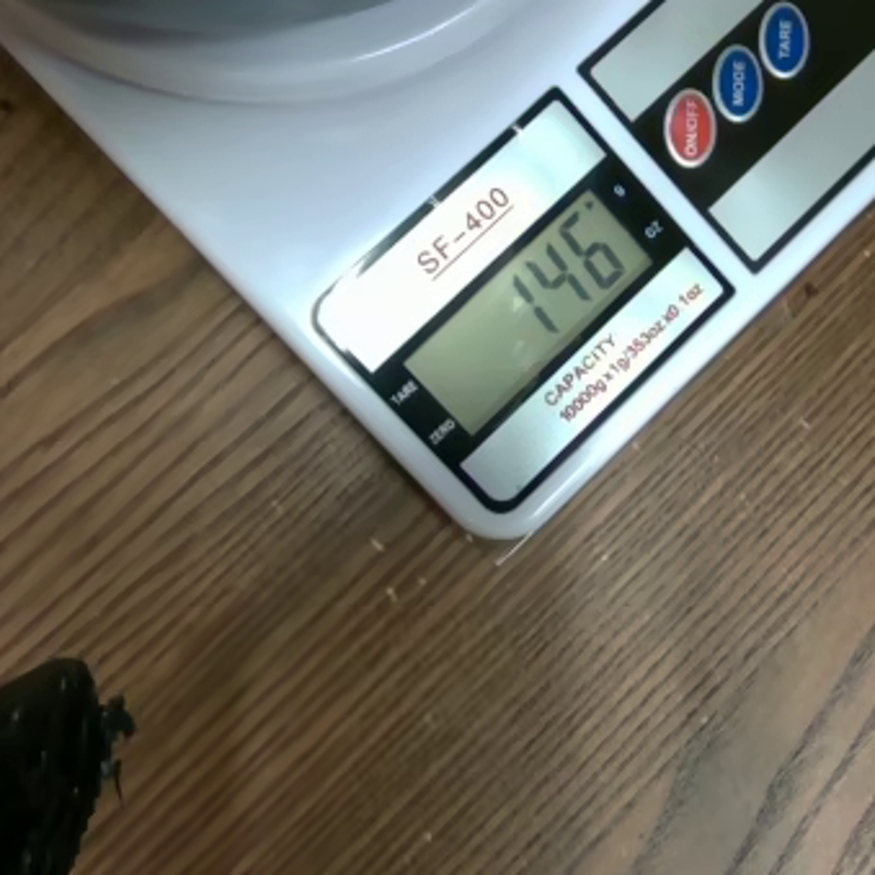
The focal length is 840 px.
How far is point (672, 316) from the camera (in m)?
0.171
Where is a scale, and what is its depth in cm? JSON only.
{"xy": [509, 176], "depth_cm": 16.6}
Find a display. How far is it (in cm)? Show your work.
Pixel: (569, 277)
Edge pixels: (437, 399), (620, 224)
Span in the image = sqrt((620 - 437)^2 + (399 - 224)^2) = 253 px
Physical span: about 5.1 cm
Distance = focal length * physical span / span in the image = 840 * 5.1 / 253 = 16.9 cm
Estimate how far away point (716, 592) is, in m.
0.184
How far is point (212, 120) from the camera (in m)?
0.161
